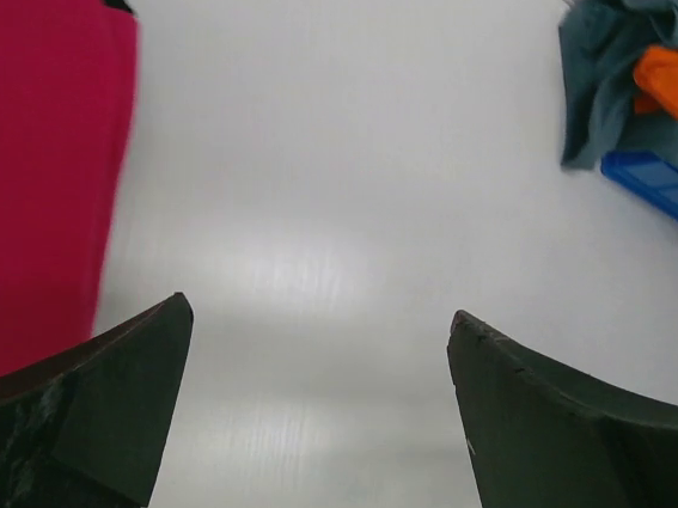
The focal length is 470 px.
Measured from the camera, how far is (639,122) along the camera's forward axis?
20.39 inches

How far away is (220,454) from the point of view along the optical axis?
0.311 metres

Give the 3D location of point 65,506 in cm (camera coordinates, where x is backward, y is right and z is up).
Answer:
(-8.3, -5.0, -4.6)

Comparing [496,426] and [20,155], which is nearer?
[496,426]

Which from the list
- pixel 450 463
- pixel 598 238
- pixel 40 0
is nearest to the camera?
pixel 40 0

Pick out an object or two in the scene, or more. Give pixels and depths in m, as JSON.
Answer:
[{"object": "tray", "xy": [664, 191], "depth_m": 0.581}]

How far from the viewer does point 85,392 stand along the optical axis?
90mm

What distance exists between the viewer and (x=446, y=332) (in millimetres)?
426

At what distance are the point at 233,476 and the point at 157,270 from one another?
0.150 meters

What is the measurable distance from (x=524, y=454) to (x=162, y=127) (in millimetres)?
280

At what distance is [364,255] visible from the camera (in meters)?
0.378

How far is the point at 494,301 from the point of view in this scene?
0.461m

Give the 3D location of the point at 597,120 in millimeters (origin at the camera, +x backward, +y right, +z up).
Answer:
(-508, 279, 145)

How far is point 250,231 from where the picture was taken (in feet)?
1.069

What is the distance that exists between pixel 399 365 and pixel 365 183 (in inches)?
6.09

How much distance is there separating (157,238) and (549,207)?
16.20 inches

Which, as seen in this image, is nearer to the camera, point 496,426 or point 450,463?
point 496,426

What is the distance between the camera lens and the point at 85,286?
22.6 centimetres
